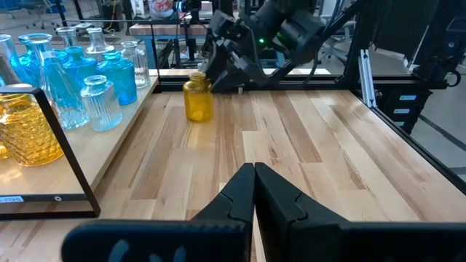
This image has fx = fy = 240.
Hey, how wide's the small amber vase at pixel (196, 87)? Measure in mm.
roughly 60 mm
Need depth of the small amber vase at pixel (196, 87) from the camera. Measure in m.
roughly 0.49 m
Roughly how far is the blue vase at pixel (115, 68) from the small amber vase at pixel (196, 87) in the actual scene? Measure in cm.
roughly 16 cm
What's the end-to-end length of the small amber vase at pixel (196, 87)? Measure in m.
roughly 0.10 m
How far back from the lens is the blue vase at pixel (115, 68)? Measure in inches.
roughly 17 in
